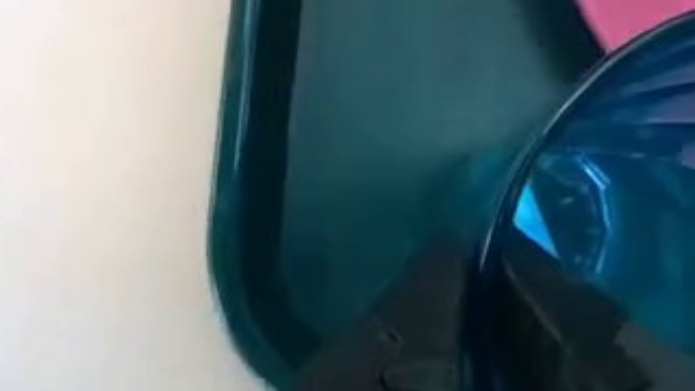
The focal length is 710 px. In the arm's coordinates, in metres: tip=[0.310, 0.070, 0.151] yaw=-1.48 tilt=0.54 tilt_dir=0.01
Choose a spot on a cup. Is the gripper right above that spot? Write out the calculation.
Cup: pixel (565, 366)
Going straight down, the gripper lands at: (419, 266)
Gap right in the picture: about 0.003 m
Gap up in the picture: about -0.011 m
Picture right, in the arm's axes = (cos(yaw), sin(yaw)) = (cos(-1.48), sin(-1.48)) = (0.091, -0.996)
Picture up, in the arm's axes = (-sin(yaw), cos(yaw)) = (0.996, 0.091)
Move = gap right * picture right + gap up * picture up = 0.003 * (0.091, -0.996) + (-0.011) * (0.996, 0.091) = (-0.011, -0.004) m
Target = tip + move = (0.310, 0.070) + (-0.011, -0.004) = (0.299, 0.066) m
Distance to move = sqrt((-0.011)^2 + (-0.004)^2) = 0.012 m
Lined up (within 0.02 m)? 0.012 < 0.02, so yes
